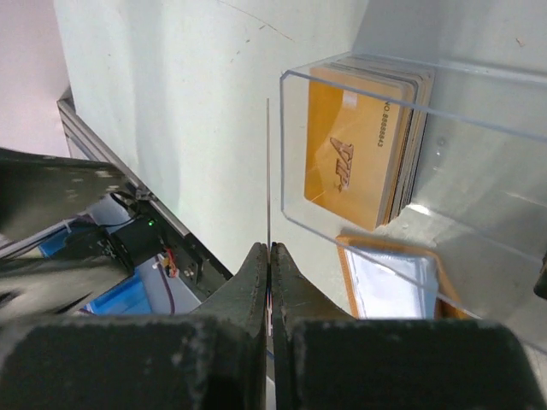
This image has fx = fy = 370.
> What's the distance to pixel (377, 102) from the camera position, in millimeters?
It's 179 mm away.
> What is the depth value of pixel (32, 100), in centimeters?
Roughly 61.4 cm.
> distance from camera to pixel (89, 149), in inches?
It's 25.0 in away.
